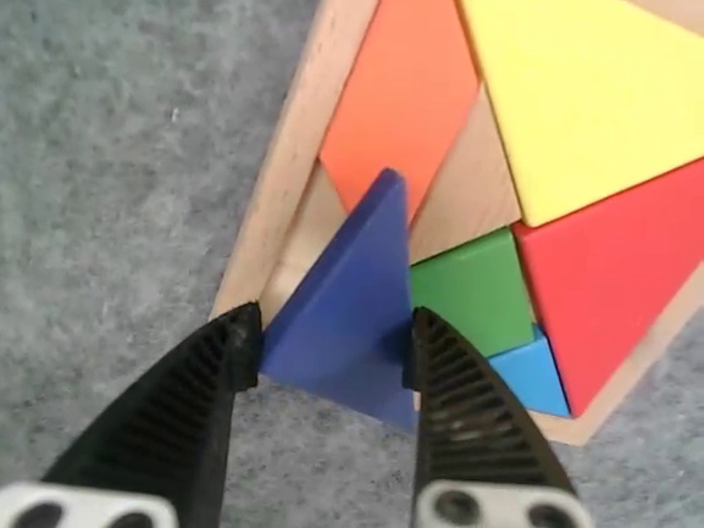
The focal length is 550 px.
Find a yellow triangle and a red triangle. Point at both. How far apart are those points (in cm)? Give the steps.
Yellow triangle: at (576, 65), depth ≈ 11.9 cm
Red triangle: at (607, 265), depth ≈ 14.6 cm
Offset in the image plane ≈ 4.9 cm
Depth offset = 14.6 − 11.9 = 2.7 cm
Distance = √(offset in the image plane² + depth offset²) = √(4.9² + 2.7²) = 5.6 cm
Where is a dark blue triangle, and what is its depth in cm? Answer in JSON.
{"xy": [350, 301], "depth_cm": 11.5}
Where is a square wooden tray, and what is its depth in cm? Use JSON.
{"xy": [290, 126], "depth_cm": 11.7}
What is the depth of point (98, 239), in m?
0.132
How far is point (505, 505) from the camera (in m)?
0.074
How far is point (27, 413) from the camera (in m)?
0.156
